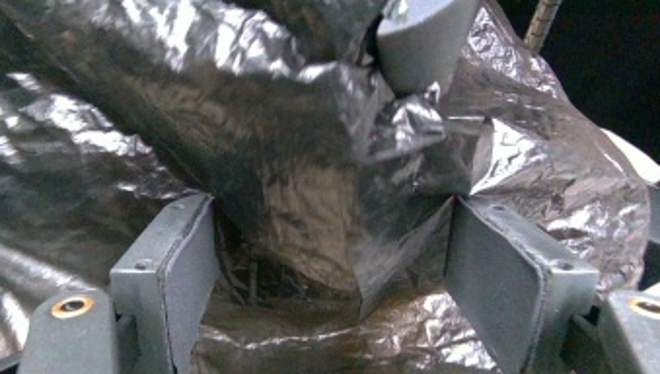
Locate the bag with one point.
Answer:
(178, 117)

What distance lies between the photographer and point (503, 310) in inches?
3.23

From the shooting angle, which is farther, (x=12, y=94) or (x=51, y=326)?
(x=12, y=94)

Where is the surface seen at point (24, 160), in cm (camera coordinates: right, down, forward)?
(-7.8, -0.7, 10.2)

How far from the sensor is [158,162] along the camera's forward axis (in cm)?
10.7

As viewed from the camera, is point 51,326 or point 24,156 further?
point 24,156

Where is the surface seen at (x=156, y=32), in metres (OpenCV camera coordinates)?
(-0.034, -0.031, 0.082)

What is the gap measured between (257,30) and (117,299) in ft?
0.178

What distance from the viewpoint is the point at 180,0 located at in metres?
0.082

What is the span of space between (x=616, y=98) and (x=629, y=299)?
1469mm

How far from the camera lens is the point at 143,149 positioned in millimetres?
106

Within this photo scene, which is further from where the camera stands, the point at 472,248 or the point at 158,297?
the point at 472,248

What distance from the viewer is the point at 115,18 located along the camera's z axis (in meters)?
0.083

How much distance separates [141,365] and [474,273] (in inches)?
2.72

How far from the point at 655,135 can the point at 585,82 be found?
275 millimetres

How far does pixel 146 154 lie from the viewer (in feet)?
0.348

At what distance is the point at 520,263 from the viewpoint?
0.077 meters

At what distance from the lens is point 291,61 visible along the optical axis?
79 mm
